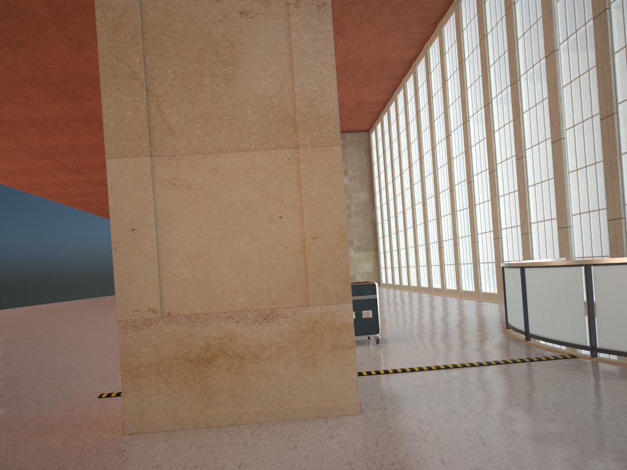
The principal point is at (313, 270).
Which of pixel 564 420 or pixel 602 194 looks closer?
pixel 564 420

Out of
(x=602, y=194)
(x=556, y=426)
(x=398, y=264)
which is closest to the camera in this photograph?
(x=556, y=426)

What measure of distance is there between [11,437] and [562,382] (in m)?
7.75

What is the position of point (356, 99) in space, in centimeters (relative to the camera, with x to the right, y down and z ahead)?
(395, -1566, 4959)

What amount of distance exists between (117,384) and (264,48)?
22.6ft

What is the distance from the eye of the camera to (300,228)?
7086 millimetres

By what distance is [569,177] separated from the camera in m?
21.2

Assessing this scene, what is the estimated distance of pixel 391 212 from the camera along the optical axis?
53.5 meters

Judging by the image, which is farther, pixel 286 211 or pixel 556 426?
pixel 286 211

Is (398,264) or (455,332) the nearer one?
(455,332)

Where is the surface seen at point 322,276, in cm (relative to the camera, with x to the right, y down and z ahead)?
(12, 8, 707)

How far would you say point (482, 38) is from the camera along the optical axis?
28.3m

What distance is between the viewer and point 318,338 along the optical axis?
7066 millimetres

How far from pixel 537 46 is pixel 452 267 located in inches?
634

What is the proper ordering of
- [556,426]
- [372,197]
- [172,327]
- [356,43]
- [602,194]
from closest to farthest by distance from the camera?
[556,426], [172,327], [602,194], [356,43], [372,197]

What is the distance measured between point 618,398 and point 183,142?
6.49m

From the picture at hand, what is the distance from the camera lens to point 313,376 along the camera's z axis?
23.1 ft

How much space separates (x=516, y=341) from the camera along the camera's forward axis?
479 inches

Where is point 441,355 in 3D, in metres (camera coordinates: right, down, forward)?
(2.62, 1.74, 11.12)

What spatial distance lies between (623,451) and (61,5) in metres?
33.6

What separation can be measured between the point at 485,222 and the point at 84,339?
835 inches

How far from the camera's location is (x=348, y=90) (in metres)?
47.0

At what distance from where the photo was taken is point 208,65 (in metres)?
7.02
